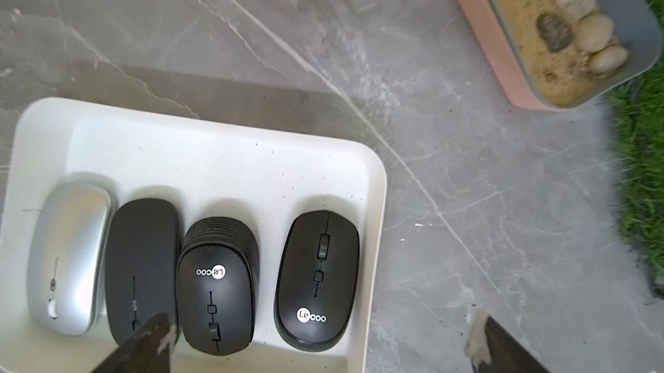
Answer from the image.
[request] If you stood opposite the camera facing the lens, which side is the silver mouse at [78, 205] on, left or right?
[reply] Right.
[request] If something is placed just right of the silver mouse at [78, 205] in the picture, is it on the side of the silver mouse at [78, 205] that faces the black mouse at [316, 284]?
[reply] Yes.
